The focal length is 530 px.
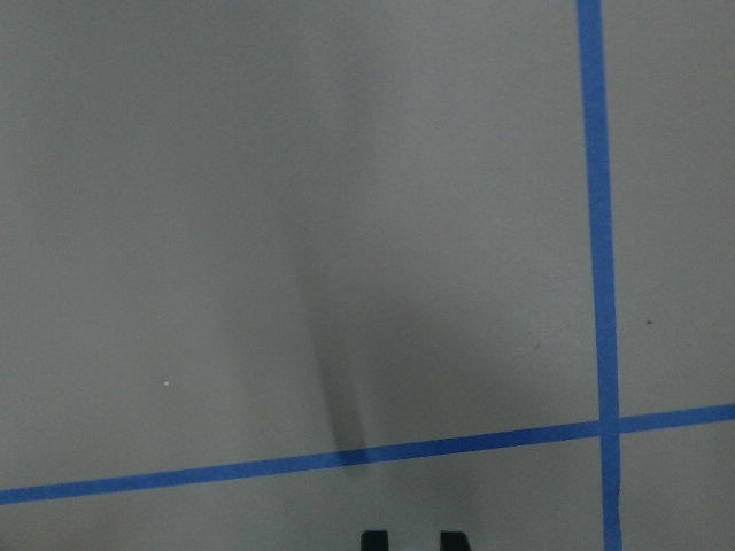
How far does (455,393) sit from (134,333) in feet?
0.441

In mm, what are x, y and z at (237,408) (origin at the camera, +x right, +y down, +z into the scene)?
(-56, 58, 228)

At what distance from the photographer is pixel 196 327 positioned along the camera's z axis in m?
0.213

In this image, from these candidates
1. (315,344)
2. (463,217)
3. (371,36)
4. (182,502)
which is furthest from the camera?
(182,502)

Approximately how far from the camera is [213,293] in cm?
20.7

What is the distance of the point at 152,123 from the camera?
18.3cm

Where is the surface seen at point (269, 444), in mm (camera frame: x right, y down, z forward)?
(-44, 76, 236)

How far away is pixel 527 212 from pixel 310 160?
0.265 feet

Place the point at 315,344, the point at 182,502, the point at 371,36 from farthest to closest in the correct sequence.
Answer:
the point at 182,502 > the point at 315,344 > the point at 371,36

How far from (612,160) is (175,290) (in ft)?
0.555

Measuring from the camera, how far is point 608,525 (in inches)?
9.93

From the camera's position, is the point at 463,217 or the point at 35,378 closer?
the point at 463,217

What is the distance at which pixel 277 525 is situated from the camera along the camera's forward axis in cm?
25.4

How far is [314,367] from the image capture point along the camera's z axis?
0.219 m

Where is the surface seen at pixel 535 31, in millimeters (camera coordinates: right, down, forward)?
(54, -78, 171)

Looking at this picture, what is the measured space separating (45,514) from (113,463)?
51 mm

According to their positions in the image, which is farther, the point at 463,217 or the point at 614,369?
the point at 614,369

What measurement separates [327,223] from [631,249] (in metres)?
0.114

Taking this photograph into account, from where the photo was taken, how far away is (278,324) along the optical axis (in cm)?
21.2

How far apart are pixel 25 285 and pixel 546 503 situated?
0.244 metres

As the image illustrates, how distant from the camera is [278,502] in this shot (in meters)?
0.248

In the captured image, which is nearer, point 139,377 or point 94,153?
point 94,153

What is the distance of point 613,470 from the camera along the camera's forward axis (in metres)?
0.239
